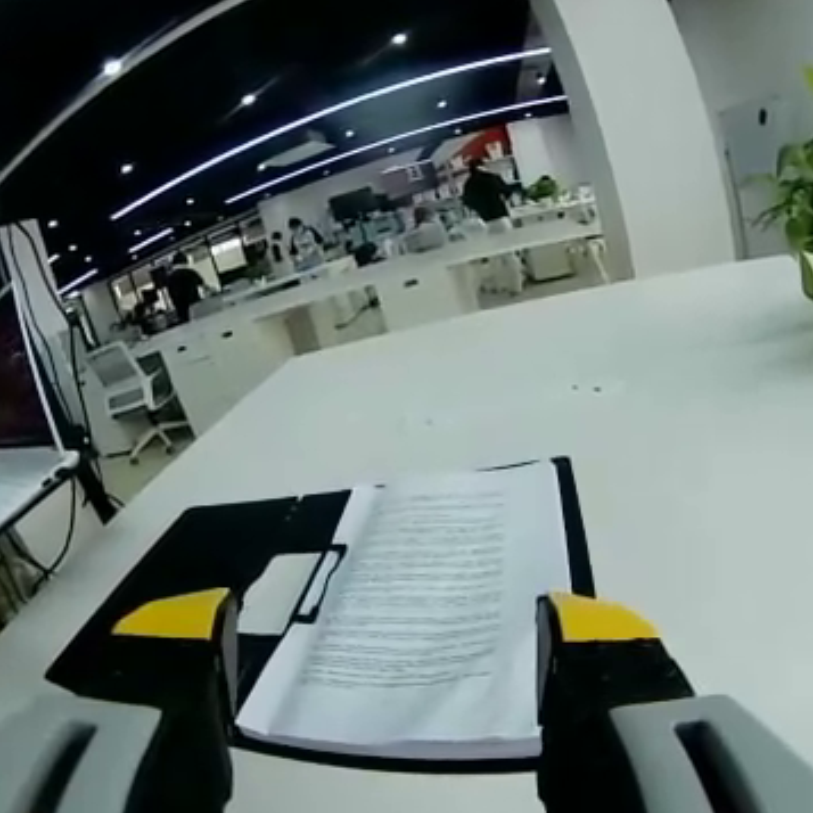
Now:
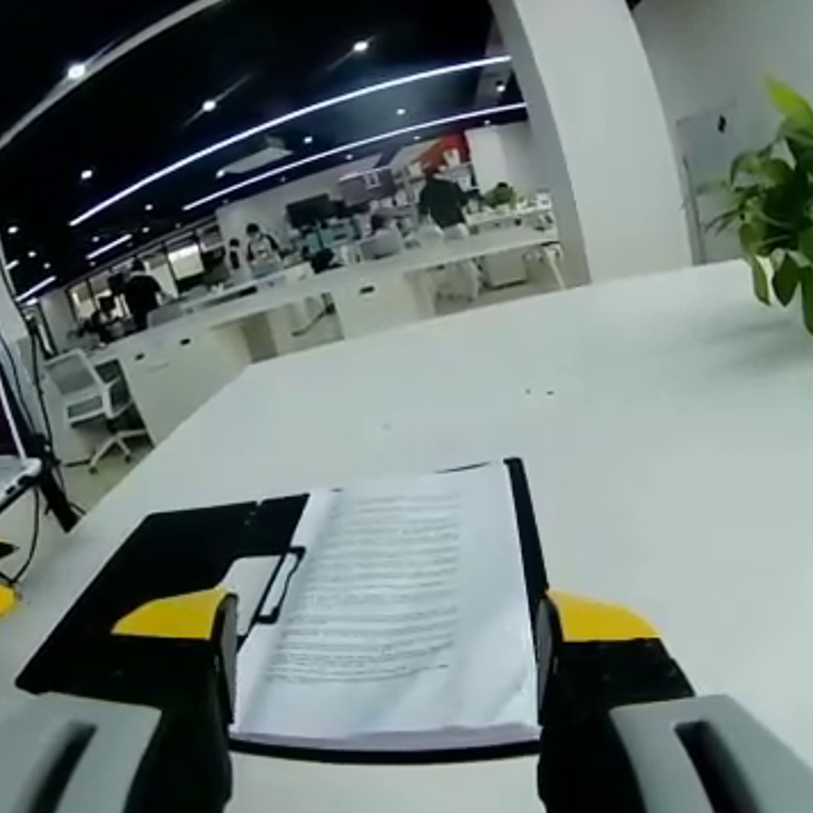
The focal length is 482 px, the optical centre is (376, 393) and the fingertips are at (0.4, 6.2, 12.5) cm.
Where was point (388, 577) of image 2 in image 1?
[430, 578]
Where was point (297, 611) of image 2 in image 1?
[335, 611]
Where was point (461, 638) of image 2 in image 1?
[503, 644]
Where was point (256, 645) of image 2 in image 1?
[292, 646]
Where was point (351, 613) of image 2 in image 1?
[391, 615]
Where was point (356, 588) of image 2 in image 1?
[397, 589]
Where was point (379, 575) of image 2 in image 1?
[421, 575]
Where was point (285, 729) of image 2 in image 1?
[319, 734]
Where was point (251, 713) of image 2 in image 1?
[283, 716]
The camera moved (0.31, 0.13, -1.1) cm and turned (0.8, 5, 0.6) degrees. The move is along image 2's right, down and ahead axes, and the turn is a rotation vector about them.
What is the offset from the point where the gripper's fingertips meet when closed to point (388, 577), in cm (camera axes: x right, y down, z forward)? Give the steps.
Same point in image 1: (430, 578)
Lens distortion: small
Without the rotation = (430, 578) rotated by (-0.8, -5, -0.6) degrees = (390, 584)
Disparity in y = 584 - 577 = 7 px, too small to triangulate
Depth by eye ≈ 36.2 cm
Right of the camera ≈ 0.9 cm
Down from the camera ≈ 14.6 cm
Offset = (right, down, depth) - fingertips = (0.9, 14.6, 36.2) - (0.4, 6.2, 12.5) = (0.5, 8.4, 23.7) cm
Between the fingers? no
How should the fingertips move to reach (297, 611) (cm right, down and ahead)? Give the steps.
Same point in image 1: (335, 611)
Lens distortion: too large to triangulate
Depth by eye ≈ 34.8 cm
Right of the camera ≈ -6.2 cm
Down from the camera ≈ 17.2 cm
Offset = (right, down, depth) - fingertips = (-6.2, 17.2, 34.8) - (0.4, 6.2, 12.5) = (-6.6, 11.0, 22.3) cm
Between the fingers? no
